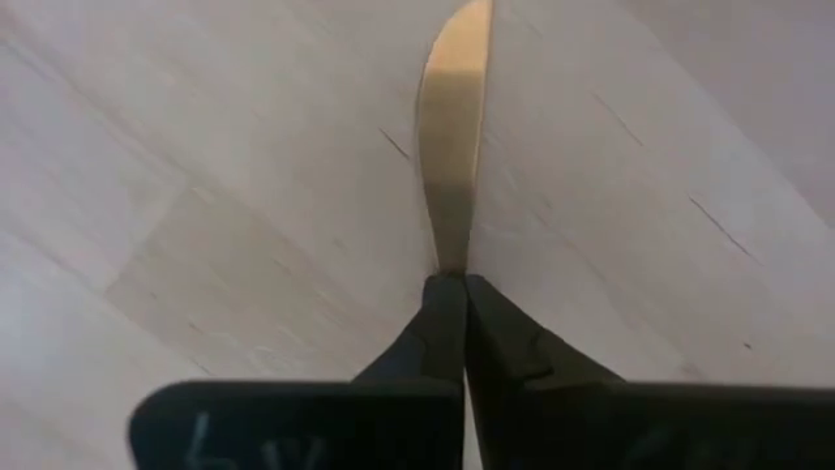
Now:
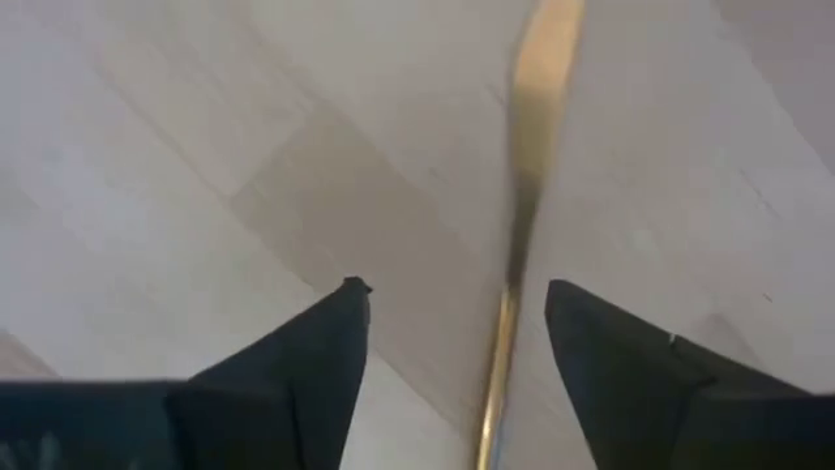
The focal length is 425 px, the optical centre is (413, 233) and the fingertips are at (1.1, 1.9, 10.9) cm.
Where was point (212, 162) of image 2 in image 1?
[76, 251]
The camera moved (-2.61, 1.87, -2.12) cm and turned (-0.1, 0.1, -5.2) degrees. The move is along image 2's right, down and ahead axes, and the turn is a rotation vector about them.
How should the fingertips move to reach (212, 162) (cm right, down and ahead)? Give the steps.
Match in image 1: (76, 251)
Lens distortion: small
With the camera's turn undone = (76, 251) rotated by (0.1, -0.1, 5.2) degrees = (75, 220)
Disparity in x = 75 - 212 = -137 px
Pixels from centre = 75 - 413 = -338 px
Depth = (focal length * move right - pixels from centre * move ahead) / disparity = (425 * (-2.61) - (-338) * (-2.12)) / (-137) = (-1109.25 - 716.56) / (-137) = -1825.81 / (-137) = 13.3 cm
Right of the camera = (x - centre x) * depth / focal length = (212 - 413) * 13.3 / 425 = -6.3 cm
Down from the camera = (y - centre y) * depth / focal length = (162 - 233) * 13.3 / 425 = -2.2 cm
Offset = (right, down, depth) - fingertips = (-6.3, -2.2, 13.3) - (1.1, 1.9, 10.9) = (-7.4, -4.1, 2.4) cm
Between the fingers? no
